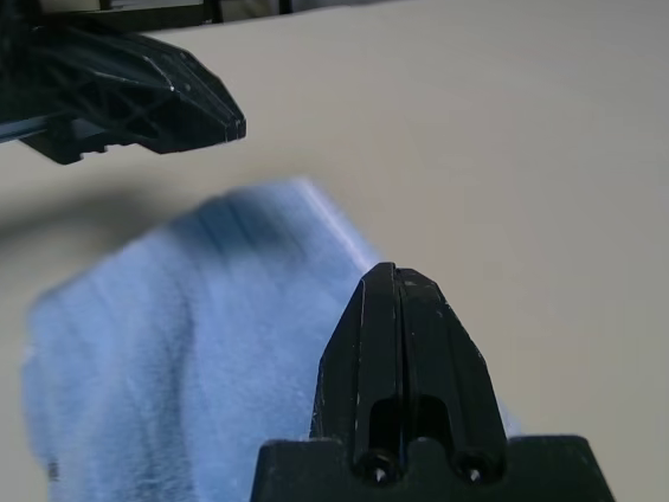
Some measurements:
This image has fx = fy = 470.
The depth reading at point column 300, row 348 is 6.9 in.
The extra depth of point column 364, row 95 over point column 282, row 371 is 9.3 in.
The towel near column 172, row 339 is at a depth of 6.9 in.
